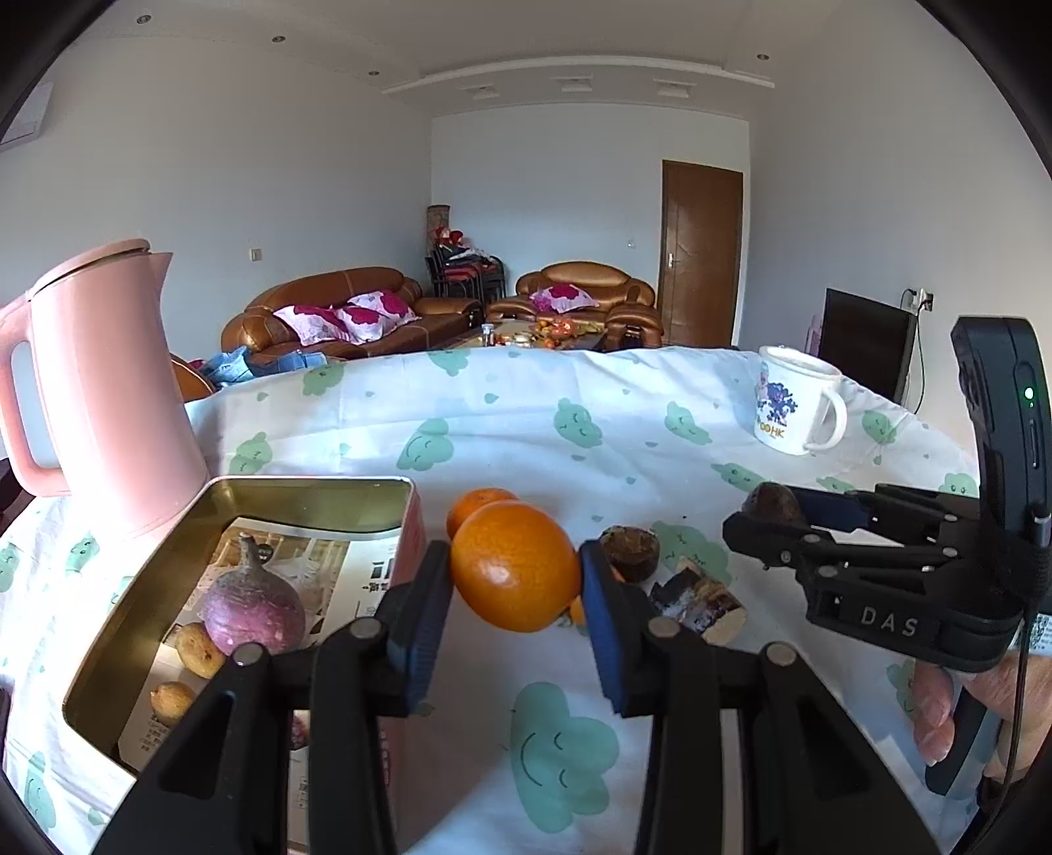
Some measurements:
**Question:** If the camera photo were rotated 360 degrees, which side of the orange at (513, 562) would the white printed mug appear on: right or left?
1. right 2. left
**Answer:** 1

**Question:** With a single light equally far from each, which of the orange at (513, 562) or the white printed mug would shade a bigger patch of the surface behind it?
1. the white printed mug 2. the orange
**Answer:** 1

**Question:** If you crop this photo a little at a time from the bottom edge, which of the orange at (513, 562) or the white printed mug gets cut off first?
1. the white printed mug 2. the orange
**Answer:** 2

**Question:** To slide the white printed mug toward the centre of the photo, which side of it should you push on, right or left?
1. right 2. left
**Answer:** 1

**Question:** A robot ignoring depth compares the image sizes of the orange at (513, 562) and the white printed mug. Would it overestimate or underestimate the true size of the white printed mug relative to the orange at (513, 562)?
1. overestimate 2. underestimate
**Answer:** 2

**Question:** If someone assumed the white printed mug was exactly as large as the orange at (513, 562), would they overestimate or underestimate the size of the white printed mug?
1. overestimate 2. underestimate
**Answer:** 2

